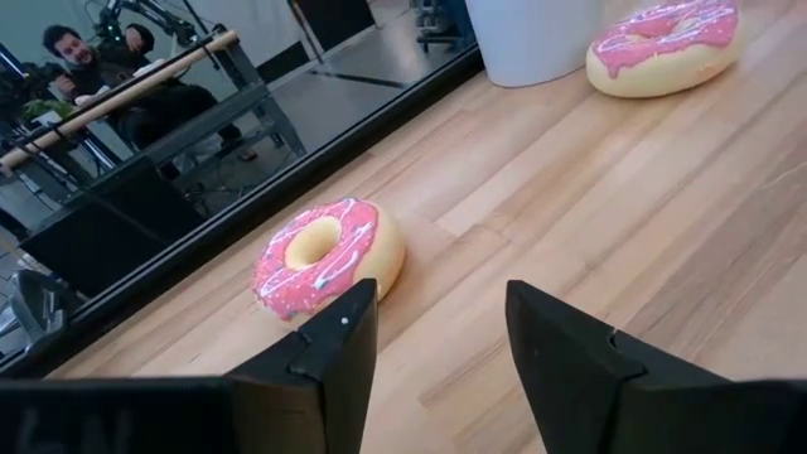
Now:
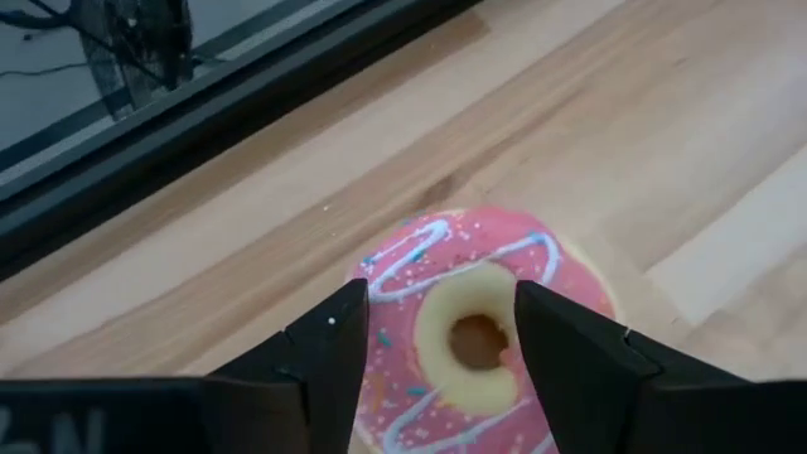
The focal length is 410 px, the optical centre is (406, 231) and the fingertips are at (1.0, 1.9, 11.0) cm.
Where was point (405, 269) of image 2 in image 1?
[286, 230]
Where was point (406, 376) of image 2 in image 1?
[276, 265]
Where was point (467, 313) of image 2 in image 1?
[316, 238]
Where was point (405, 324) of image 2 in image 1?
[281, 247]
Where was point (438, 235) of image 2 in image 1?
[305, 214]
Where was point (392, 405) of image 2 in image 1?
[267, 276]
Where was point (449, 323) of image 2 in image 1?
[305, 243]
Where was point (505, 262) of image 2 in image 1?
[330, 213]
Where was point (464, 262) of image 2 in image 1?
[314, 219]
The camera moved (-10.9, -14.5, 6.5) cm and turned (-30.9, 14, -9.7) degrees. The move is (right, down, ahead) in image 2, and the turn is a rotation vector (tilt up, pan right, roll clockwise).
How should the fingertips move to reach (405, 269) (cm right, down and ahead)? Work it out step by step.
Same point in image 1: (286, 230)
Lens distortion: small
Without the rotation = (286, 230) rotated by (30.9, -14, 9.7) degrees = (152, -73)
Shift in y = -73 - 269 = -342 px
Pixels from centre = -73 - 231 = -304 px
Depth = (focal length * move down - pixels from centre * move ahead) / shift = (410 * (-14.5) - (-304) * 6.5) / (-342) = (-5945 - (-1976)) / (-342) = -3969 / (-342) = 11.6 cm
Right of the camera = (x - centre x) * depth / focal length = (405 - 406) * 11.6 / 410 = 0.0 cm
Down from the camera = (y - centre y) * depth / focal length = (269 - 231) * 11.6 / 410 = 1.1 cm
From the fingertips = (right, down, depth) - fingertips = (0.0, 1.1, 11.6) - (1.0, 1.9, 11.0) = (-1.0, -0.8, 0.6) cm
Would the fingertips close on that exact spot? maybe
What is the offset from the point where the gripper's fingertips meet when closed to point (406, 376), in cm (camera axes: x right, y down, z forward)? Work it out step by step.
Same point in image 1: (276, 265)
Lens distortion: small
Without the rotation = (276, 265) rotated by (30.9, -14, 9.7) degrees = (141, -23)
Shift in y = -23 - 376 = -399 px
Pixels from centre = -23 - 231 = -254 px
Depth = (focal length * move down - pixels from centre * move ahead) / shift = (410 * (-14.5) - (-254) * 6.5) / (-399) = (-5945 - (-1651)) / (-399) = -4294 / (-399) = 10.8 cm
Right of the camera = (x - centre x) * depth / focal length = (406 - 406) * 10.8 / 410 = 0.0 cm
Down from the camera = (y - centre y) * depth / focal length = (376 - 231) * 10.8 / 410 = 3.8 cm
From the fingertips = (right, down, depth) - fingertips = (0.0, 3.8, 10.8) - (1.0, 1.9, 11.0) = (-1.0, 1.9, -0.2) cm
Would the fingertips close on that exact spot? maybe
